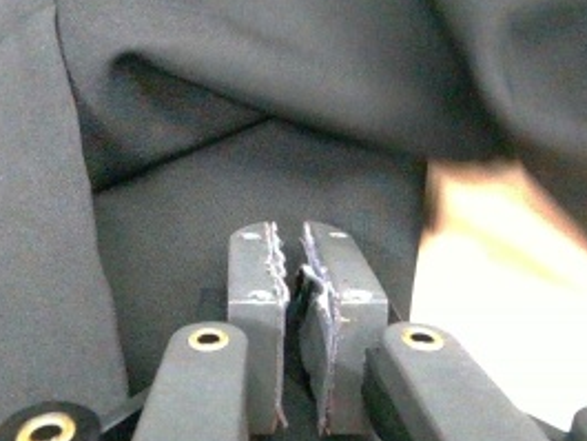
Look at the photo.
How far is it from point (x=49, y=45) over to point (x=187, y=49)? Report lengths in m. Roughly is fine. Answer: 0.05
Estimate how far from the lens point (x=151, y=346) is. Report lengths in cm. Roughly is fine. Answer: 12
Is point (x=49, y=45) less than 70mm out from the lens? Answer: no
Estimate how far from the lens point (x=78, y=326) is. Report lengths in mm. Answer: 100
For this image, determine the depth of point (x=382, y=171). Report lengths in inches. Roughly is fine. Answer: 5
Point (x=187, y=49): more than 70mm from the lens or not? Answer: yes
